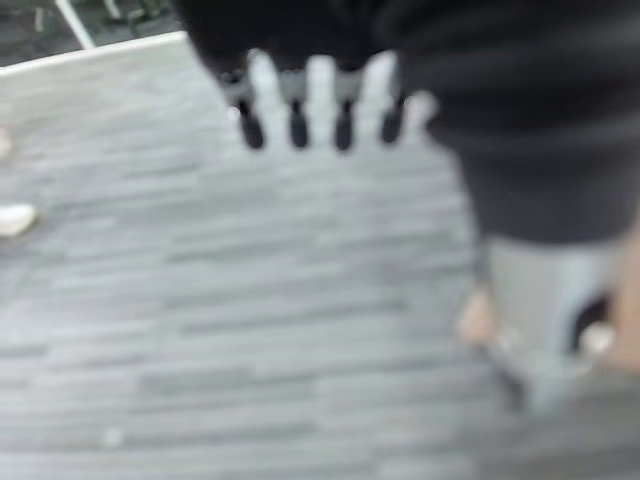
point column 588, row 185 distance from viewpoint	11.4cm
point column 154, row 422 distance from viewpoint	52.4cm
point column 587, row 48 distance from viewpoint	8.8cm
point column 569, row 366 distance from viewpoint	18.2cm
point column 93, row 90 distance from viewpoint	141.3cm
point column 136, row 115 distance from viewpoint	121.8cm
